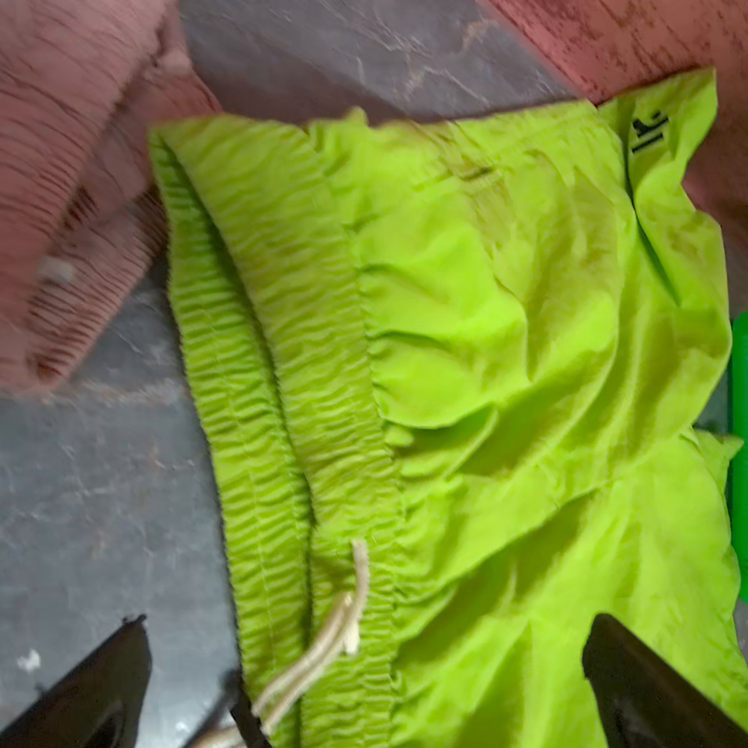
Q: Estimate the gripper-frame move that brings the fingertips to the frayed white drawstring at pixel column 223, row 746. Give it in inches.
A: left by 2.4 / down by 4.9 / forward by 1.8
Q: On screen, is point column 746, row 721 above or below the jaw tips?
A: below
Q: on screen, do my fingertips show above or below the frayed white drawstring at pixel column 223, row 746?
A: above
